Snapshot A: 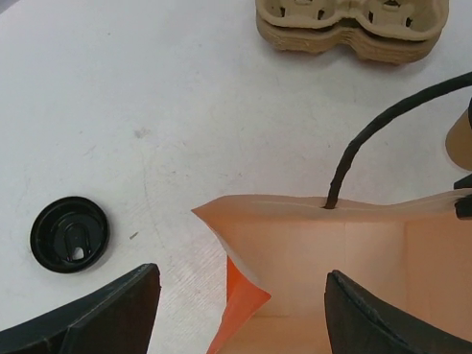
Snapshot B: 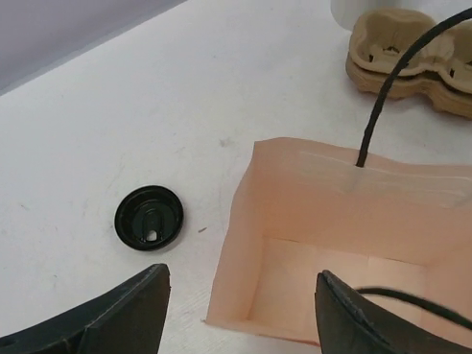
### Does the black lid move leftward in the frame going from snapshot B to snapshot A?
Yes.

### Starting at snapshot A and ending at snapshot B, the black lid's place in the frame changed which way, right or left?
Right.

